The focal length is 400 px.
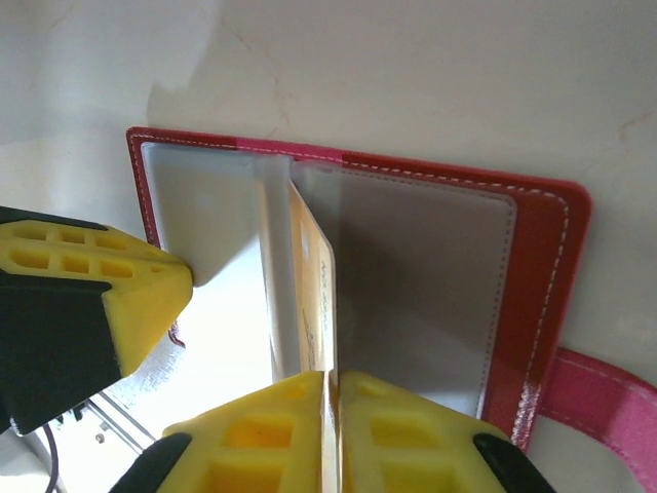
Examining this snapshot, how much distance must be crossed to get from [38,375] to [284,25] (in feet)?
0.406

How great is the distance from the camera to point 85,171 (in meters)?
0.200

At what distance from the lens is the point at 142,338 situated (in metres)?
0.135

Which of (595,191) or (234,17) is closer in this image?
(595,191)

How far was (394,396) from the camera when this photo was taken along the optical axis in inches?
3.00

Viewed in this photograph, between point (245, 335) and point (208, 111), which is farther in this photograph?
point (245, 335)

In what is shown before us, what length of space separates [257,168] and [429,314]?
0.066m

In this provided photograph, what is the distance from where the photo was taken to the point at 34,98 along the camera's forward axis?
20.4 centimetres

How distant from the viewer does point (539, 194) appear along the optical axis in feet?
0.271

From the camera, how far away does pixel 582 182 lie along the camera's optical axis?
80 mm

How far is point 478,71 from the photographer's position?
8.4 cm

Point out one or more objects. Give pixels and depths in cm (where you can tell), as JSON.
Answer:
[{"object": "holder", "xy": [539, 258], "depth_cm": 8.6}, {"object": "yellow-orange card", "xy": [309, 298]}]

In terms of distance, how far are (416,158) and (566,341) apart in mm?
56

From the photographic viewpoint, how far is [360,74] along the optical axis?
0.099 m

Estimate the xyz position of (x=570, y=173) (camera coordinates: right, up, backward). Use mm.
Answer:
(49, 15, -81)

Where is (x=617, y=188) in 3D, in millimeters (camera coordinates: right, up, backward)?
(56, 11, -77)

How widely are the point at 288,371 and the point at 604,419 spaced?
0.314 ft

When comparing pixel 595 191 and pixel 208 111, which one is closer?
pixel 595 191
